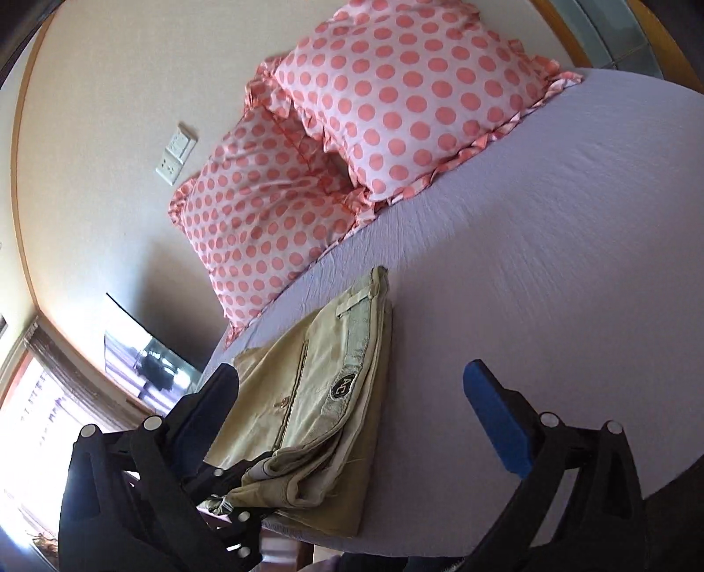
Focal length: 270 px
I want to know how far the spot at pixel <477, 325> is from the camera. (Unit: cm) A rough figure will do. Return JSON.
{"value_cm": 16}
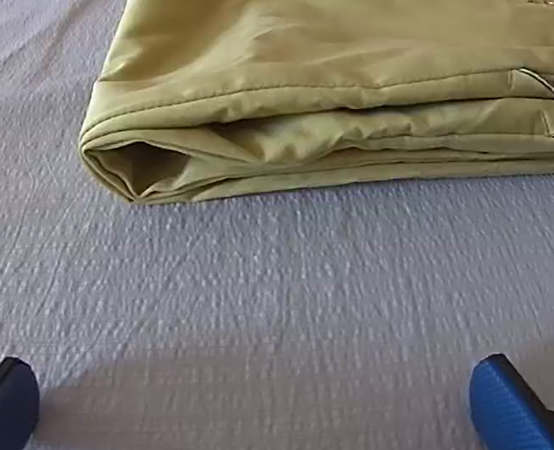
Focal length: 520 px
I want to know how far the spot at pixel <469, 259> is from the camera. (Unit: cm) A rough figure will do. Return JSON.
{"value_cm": 14}
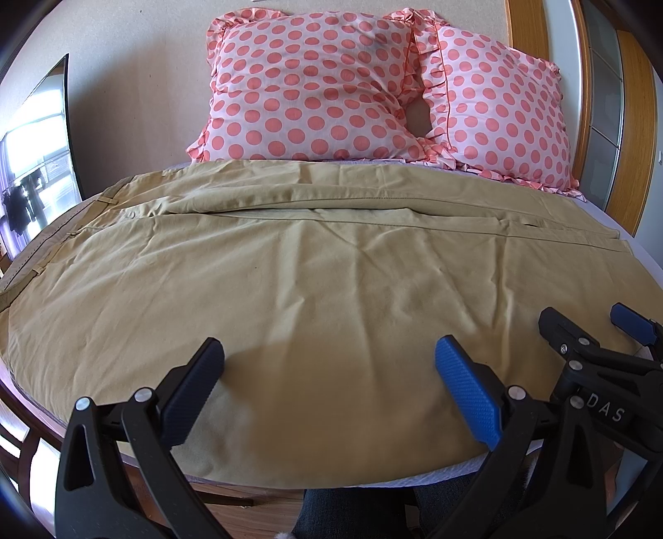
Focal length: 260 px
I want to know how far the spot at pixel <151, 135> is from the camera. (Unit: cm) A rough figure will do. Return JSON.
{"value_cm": 52}
